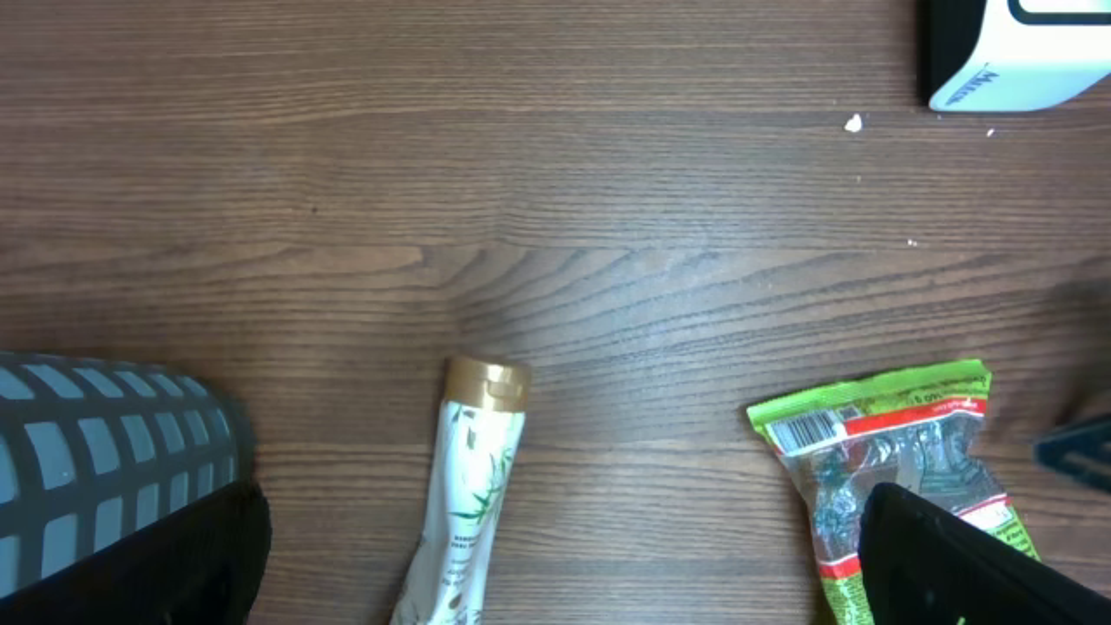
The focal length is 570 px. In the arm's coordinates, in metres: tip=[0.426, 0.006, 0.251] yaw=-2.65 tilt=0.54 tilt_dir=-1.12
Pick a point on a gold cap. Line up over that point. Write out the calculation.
Gold cap: pixel (488, 384)
Where the gripper would land: (546, 402)
Gap right in the picture ≈ -0.031 m
Gap up in the picture ≈ 0.013 m
Picture right, in the arm's axes = (cos(yaw), sin(yaw)) = (cos(-2.65), sin(-2.65)) = (-0.882, -0.472)
Picture up, in the arm's axes = (-sin(yaw), cos(yaw)) = (0.472, -0.882)
Move = gap right · picture right + gap up · picture up = -0.031 · (-0.882, -0.472) + 0.013 · (0.472, -0.882) = (0.033, 0.003) m
New position = tip + move = (0.426, 0.006) + (0.033, 0.003) = (0.459, 0.009) m
Length of the move = √(0.033² + 0.003²) = 0.033 m
Lined up before the move (within 0.02 m)? 0.033 ≥ 0.02, so no
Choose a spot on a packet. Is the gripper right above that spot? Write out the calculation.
Packet: pixel (886, 427)
Where the gripper would land: (546, 402)
Gap right in the picture ≈ 0.200 m
Gap up in the picture ≈ -0.013 m
Picture right, in the arm's axes = (cos(yaw), sin(yaw)) = (cos(-2.65), sin(-2.65)) = (-0.882, -0.472)
Picture up, in the arm's axes = (-sin(yaw), cos(yaw)) = (0.472, -0.882)
Move = gap right · picture right + gap up · picture up = 0.200 · (-0.882, -0.472) + (-0.013) · (0.472, -0.882) = (-0.183, -0.083) m
New position = tip + move = (0.426, 0.006) + (-0.183, -0.083) = (0.243, -0.077) m
Length of the move = √((-0.183)² + (-0.083)²) = 0.201 m
Lined up (within 0.02 m)? 0.201 ≥ 0.02, so no
